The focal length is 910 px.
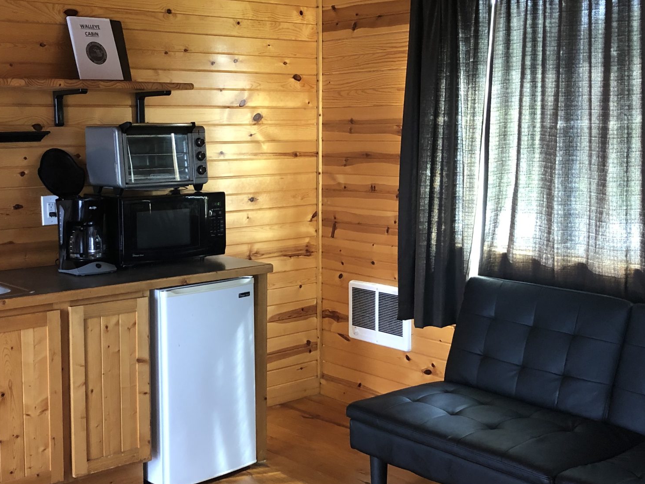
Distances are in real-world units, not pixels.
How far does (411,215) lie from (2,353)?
1.98 metres

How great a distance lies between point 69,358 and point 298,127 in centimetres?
202

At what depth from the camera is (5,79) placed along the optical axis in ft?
10.8

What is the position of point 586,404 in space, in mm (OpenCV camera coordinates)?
(945, 584, 3370)

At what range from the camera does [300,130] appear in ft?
15.9

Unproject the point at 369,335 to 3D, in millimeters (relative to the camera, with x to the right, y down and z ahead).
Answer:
(237, 479, 4703)

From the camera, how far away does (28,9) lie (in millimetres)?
3662

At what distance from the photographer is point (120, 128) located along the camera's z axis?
141 inches

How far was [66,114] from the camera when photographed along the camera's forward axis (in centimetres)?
383

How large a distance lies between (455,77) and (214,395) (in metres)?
1.73

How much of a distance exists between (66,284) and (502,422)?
65.4 inches

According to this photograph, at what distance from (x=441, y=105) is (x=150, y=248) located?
1.45 m

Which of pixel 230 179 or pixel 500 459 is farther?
pixel 230 179

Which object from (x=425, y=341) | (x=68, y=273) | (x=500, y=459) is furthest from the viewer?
(x=425, y=341)

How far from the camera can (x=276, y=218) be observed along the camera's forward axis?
476 centimetres

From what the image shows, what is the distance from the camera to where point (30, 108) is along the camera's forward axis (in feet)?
12.2

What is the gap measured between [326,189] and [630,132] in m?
1.79

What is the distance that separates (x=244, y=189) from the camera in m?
4.60

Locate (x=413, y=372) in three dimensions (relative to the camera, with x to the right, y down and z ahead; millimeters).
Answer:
(441, 638, 4503)

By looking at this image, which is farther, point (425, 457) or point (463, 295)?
point (463, 295)

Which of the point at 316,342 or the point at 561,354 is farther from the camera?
the point at 316,342

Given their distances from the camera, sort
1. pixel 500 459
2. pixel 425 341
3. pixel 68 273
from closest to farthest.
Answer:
pixel 500 459, pixel 68 273, pixel 425 341

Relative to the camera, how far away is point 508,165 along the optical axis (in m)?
3.94
